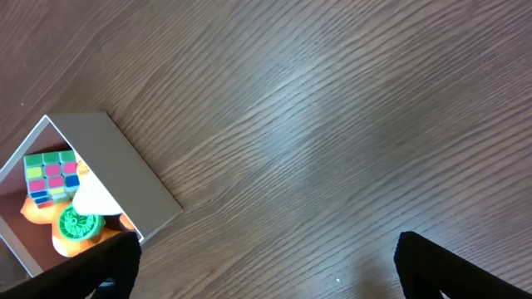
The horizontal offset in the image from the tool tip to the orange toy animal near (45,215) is thirty-one centimetres to the left.
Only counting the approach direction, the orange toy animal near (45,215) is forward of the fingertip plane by twenty-three centimetres.
